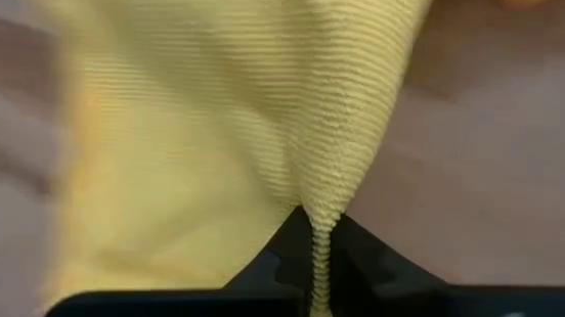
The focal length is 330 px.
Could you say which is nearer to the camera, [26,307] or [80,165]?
[80,165]

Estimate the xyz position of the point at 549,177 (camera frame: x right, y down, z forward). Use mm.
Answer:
(82, 6, 101)

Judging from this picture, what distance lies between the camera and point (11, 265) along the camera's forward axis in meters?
0.20

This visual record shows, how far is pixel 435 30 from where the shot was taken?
10.9 centimetres

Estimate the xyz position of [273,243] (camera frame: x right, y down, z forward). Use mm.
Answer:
(-2, 20, 77)

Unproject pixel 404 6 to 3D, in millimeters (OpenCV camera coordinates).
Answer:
(39, -48, 104)

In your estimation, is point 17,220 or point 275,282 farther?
point 17,220

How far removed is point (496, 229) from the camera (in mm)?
107

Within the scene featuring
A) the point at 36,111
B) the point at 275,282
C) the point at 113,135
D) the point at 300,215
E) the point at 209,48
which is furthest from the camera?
the point at 36,111

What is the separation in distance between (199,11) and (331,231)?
0.317 ft

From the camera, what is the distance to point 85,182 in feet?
0.54

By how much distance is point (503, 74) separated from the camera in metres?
0.10

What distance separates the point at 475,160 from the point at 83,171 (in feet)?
0.56

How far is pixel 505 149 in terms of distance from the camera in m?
0.10

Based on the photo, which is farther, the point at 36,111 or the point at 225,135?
the point at 36,111

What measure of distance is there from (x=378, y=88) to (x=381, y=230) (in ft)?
0.17

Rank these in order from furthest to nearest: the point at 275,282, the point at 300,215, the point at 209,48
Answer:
the point at 209,48
the point at 300,215
the point at 275,282

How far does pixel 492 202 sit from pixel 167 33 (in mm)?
136

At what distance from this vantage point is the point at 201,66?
136 mm

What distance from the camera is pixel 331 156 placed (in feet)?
0.34

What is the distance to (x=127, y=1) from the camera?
0.14 m

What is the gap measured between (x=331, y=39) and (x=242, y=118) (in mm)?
48

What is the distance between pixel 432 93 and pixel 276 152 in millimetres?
58
